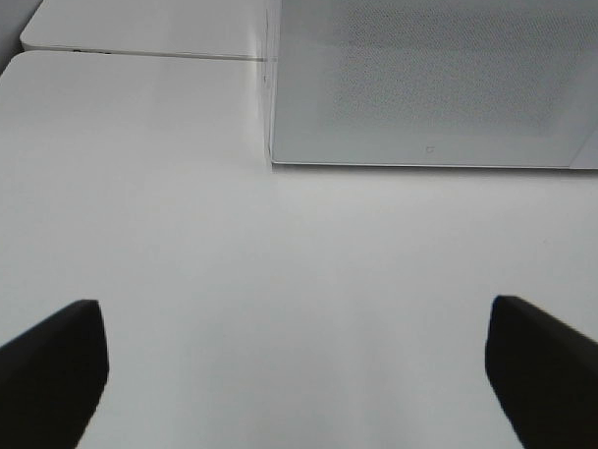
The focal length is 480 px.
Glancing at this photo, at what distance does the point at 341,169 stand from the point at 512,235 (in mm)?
188

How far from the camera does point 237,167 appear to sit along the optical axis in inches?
20.91

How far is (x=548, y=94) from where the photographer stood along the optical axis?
18.08 inches

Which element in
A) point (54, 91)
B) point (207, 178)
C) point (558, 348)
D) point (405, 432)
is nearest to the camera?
point (558, 348)

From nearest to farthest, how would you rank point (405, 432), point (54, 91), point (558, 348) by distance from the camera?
point (558, 348) < point (405, 432) < point (54, 91)

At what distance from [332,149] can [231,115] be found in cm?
15.9

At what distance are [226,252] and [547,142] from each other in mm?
350

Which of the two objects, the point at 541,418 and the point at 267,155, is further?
the point at 267,155

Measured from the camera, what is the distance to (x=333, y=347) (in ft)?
1.304

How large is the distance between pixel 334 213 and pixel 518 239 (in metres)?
0.184

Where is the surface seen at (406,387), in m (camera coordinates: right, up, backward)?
(0.082, -0.124, -0.377)

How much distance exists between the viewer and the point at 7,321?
39.4 centimetres

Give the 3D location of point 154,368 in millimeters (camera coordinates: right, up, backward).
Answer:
(-110, -110, -377)

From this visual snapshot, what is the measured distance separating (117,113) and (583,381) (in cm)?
58.2

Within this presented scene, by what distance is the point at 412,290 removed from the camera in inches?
17.24

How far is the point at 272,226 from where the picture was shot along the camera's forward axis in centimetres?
47.8

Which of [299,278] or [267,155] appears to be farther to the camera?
[267,155]

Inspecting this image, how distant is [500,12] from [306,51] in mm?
161

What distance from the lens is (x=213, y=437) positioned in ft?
1.138

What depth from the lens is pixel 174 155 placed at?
537mm

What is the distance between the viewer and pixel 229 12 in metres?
0.769

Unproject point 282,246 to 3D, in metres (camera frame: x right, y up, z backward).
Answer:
(-0.016, -0.021, -0.462)

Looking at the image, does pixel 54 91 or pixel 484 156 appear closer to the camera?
pixel 484 156
